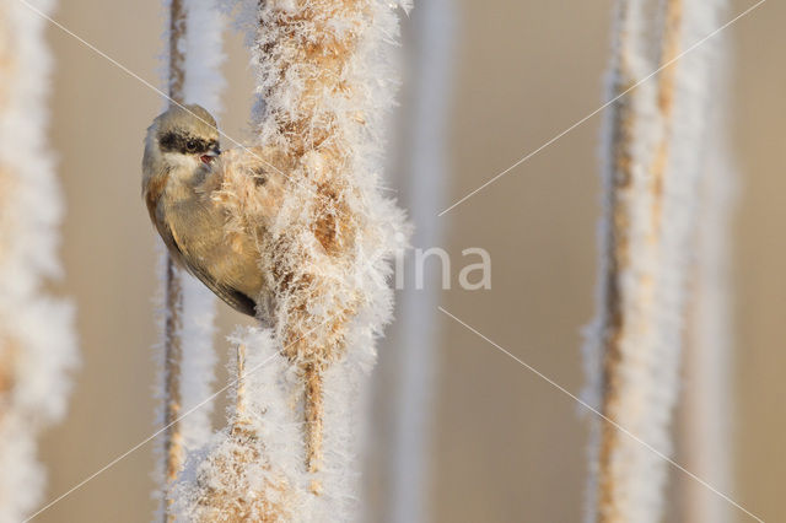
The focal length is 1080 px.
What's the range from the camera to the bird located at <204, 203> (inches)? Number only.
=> 14.6
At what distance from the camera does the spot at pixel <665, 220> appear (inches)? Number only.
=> 12.3
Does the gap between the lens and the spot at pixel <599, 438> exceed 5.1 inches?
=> Yes.
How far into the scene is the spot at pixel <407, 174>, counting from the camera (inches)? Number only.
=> 17.4
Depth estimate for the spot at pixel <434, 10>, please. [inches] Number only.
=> 16.8
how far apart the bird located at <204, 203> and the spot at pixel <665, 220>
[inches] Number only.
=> 6.1
